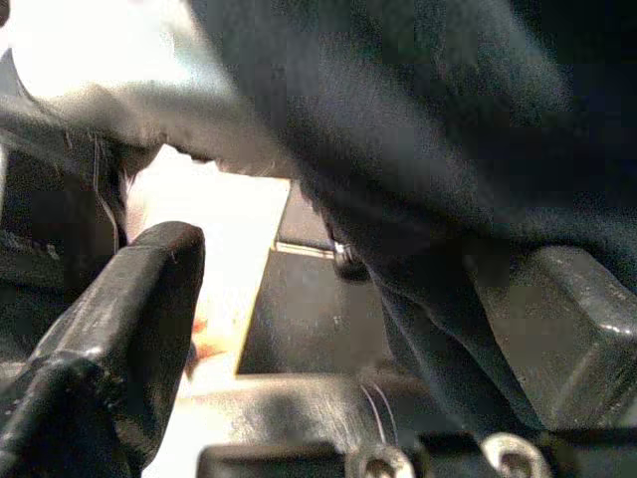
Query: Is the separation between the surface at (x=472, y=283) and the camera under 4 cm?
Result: no
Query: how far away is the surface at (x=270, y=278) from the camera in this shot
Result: roughly 83.3 cm
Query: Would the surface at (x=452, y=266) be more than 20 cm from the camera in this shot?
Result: no
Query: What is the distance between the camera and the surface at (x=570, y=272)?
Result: roughly 7.1 cm
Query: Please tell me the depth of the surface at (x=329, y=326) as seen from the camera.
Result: roughly 80.8 cm
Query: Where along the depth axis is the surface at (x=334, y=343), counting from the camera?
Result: roughly 79.1 cm
